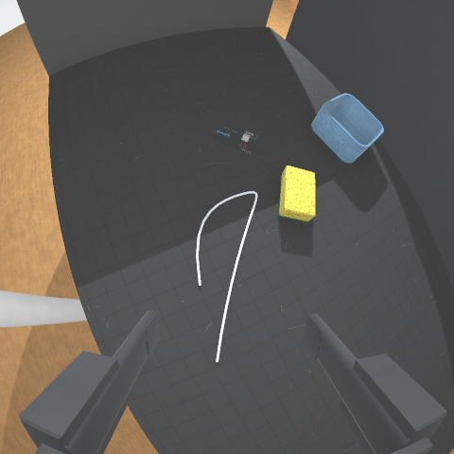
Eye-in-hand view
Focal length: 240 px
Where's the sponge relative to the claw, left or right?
Right.
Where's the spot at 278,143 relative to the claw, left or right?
Right.
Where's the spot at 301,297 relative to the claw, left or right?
Right.
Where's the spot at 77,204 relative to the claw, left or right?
Left.
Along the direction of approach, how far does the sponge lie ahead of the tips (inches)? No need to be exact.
About 10 inches.
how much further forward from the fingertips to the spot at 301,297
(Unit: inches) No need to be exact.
About 9 inches.
